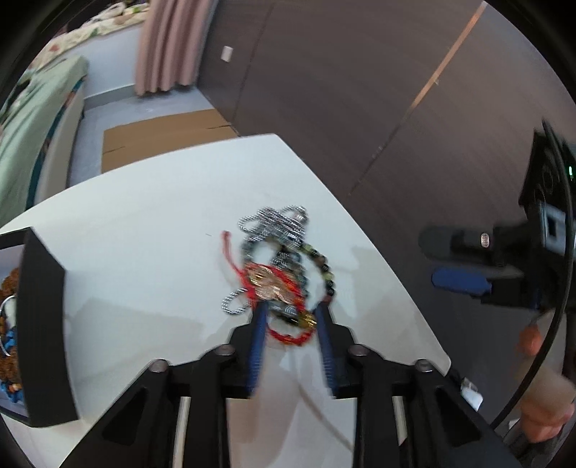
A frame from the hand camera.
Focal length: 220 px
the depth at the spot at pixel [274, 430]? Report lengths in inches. 4.3 inches.
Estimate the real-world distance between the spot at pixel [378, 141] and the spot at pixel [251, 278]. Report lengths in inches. 20.4 inches.
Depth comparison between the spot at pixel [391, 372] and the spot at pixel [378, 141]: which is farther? The spot at pixel [378, 141].
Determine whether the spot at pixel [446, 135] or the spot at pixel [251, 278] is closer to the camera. The spot at pixel [251, 278].
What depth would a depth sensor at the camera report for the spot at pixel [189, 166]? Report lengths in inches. 7.7 inches.
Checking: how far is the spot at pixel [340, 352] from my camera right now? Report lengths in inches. 3.1 inches.
